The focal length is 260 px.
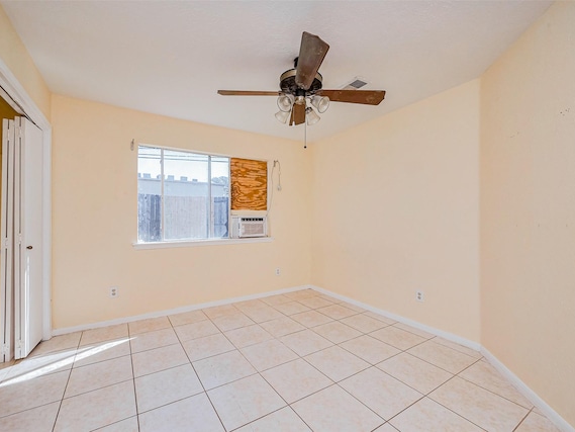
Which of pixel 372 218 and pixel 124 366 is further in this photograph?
pixel 372 218

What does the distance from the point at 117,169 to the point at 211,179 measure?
115cm

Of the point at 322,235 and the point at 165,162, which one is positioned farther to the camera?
the point at 322,235

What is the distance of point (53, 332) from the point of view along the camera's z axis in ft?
8.30

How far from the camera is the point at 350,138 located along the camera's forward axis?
376 centimetres

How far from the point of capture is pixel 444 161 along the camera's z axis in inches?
106

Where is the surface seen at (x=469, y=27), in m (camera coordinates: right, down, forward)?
(1.21, -1.25, 1.79)

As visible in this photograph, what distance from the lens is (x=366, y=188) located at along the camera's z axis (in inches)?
139

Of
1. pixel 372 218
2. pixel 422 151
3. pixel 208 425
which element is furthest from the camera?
pixel 372 218

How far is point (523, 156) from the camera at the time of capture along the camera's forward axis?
1.93m

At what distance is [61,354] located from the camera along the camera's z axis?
2219 millimetres

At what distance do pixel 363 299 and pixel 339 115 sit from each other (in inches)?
95.4

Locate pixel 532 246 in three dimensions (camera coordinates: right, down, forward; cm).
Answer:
(167, 21, 186)

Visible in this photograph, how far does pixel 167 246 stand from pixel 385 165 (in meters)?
2.90

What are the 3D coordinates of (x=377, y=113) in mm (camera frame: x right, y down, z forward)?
(1090, -1248, 3220)

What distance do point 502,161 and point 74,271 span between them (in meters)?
4.13

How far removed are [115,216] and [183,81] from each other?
168 cm

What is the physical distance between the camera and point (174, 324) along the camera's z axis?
2.91 metres

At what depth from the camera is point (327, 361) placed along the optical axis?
88.2 inches

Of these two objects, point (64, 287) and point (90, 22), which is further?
point (64, 287)

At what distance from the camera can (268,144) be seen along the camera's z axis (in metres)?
4.04

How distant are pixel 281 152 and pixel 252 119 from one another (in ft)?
3.16

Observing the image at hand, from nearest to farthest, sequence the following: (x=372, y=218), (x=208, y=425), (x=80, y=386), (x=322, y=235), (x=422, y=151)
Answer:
(x=208, y=425), (x=80, y=386), (x=422, y=151), (x=372, y=218), (x=322, y=235)
